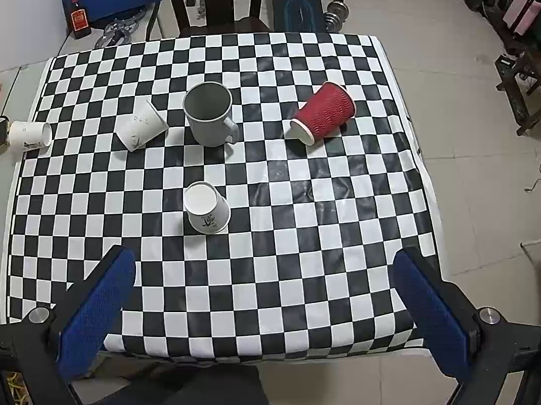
<question>If this image were shown on a transparent display and viewed from its front, is the small white paper cup near <207, 207> to the left or right of the red ribbed cup near <323, 113>?</question>
<answer>left</answer>
<question>If you index the photo as a matrix with rows counted from the top, does the small white paper cup near <207, 207> sit in a later row than the red ribbed cup near <323, 113>?</question>
<answer>yes</answer>
